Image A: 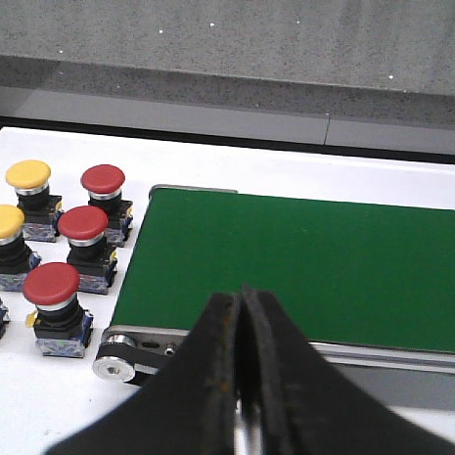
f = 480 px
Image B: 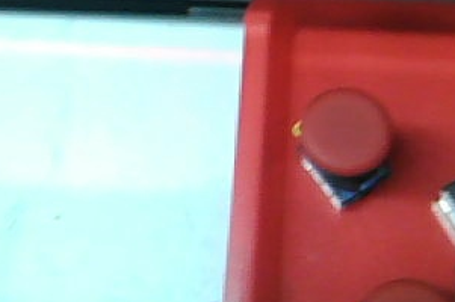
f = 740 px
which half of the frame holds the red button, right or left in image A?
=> Left
